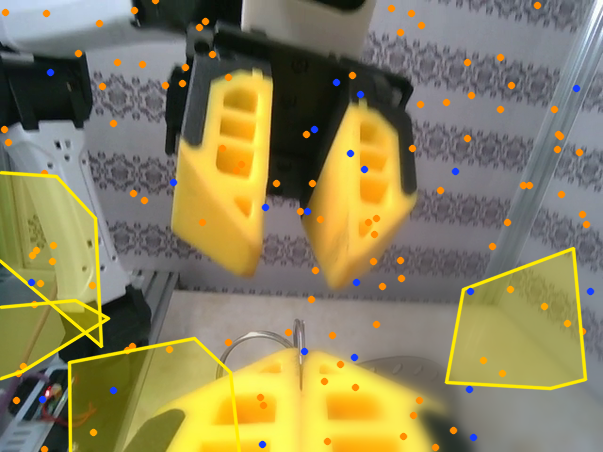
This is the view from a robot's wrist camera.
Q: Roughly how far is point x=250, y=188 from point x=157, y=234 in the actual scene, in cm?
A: 68.8 cm
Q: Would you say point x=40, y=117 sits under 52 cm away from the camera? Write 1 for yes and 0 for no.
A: 1
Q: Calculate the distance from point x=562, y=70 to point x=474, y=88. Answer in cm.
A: 18.6 cm
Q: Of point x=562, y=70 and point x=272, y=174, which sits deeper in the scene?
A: Point x=562, y=70
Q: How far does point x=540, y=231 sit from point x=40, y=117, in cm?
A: 89.2 cm
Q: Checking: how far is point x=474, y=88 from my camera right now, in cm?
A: 71.3 cm
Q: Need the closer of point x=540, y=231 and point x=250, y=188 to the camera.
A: Point x=250, y=188
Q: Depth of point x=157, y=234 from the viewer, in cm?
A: 73.4 cm
